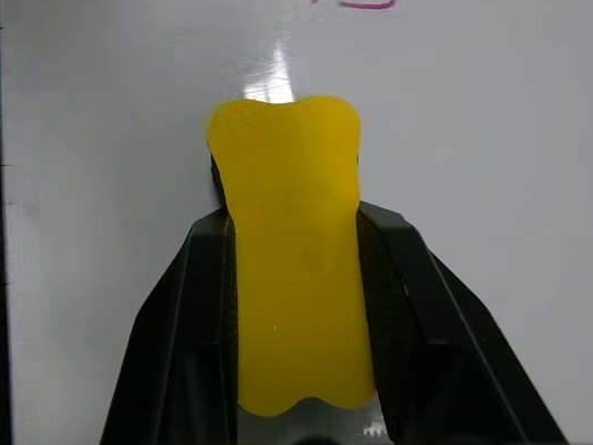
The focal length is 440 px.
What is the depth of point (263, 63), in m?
0.14
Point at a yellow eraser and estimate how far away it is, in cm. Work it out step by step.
Position in the image: (292, 218)
Endpoints: (282, 103), (298, 401)
Span in the image = √((298 - 282)² + (401 - 103)²) = 298 px
True span ≈ 6.2 cm
Distance = focal length · true span / span in the image = 440 · 6.2 / 298 = 9.2 cm
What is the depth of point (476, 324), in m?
0.06
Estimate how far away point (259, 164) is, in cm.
9.7
